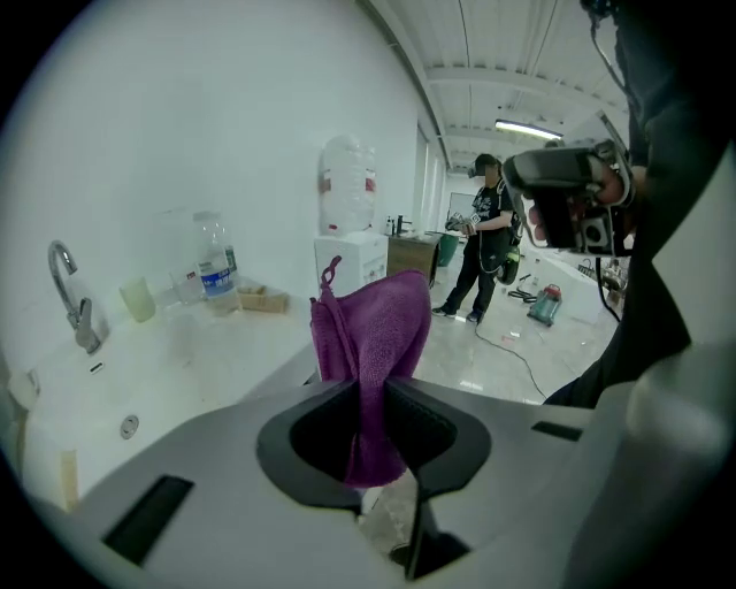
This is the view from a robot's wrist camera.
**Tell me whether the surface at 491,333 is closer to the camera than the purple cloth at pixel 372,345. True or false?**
false

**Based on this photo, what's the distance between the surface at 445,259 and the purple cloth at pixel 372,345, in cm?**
342.6 centimetres

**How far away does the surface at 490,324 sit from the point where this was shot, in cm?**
155.4 centimetres

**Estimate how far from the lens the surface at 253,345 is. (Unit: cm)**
26.0 centimetres

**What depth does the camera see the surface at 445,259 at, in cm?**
312.0 centimetres

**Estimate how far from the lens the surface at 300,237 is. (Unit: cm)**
77.6 centimetres

